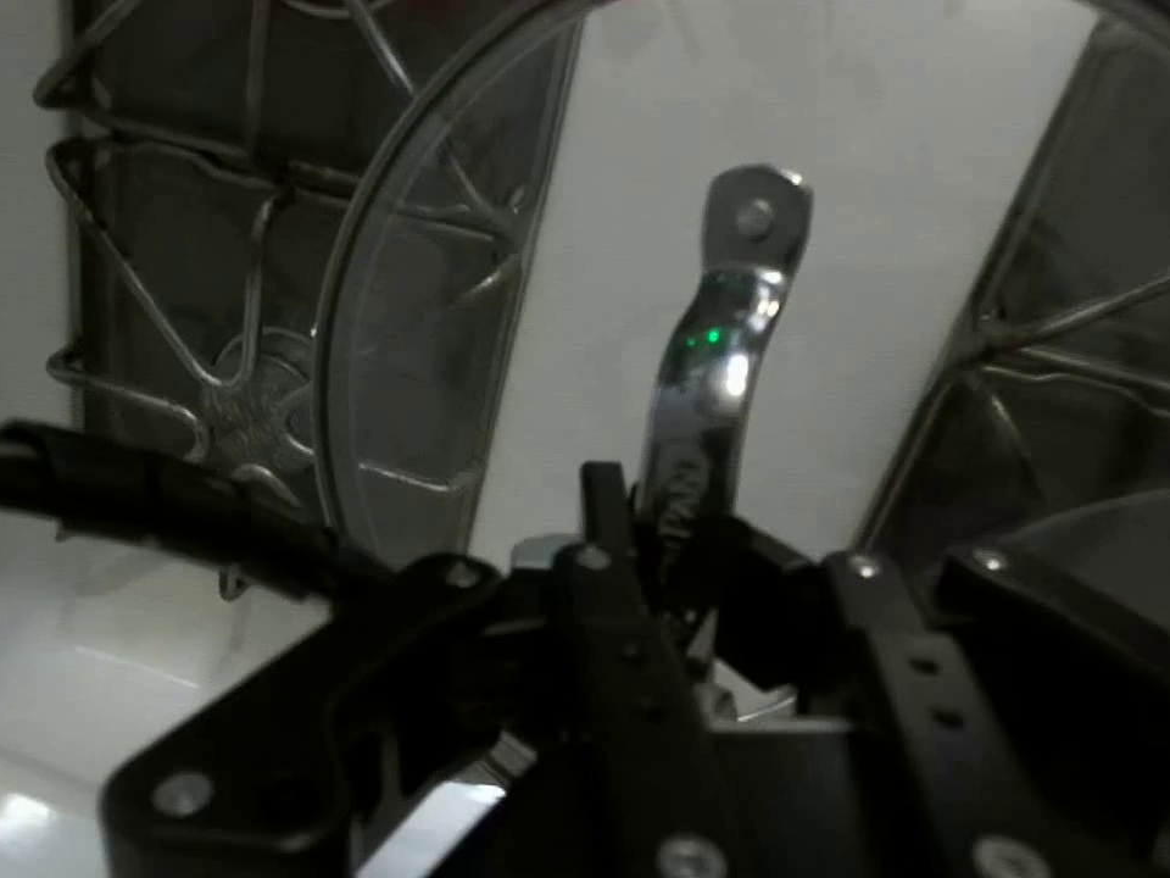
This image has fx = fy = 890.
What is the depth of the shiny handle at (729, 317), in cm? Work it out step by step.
True span ≈ 6.6 cm
Opposite edges: (668, 537), (771, 167)
Span in the image = √((771 − 668)² + (537 − 167)²) = 384 px
Distance from the camera = focal length × true span ÷ span in the image = 890 × 6.6 ÷ 384 = 15.3 cm
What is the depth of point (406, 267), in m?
0.387
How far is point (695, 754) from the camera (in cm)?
8.3
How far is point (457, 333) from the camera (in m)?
0.396
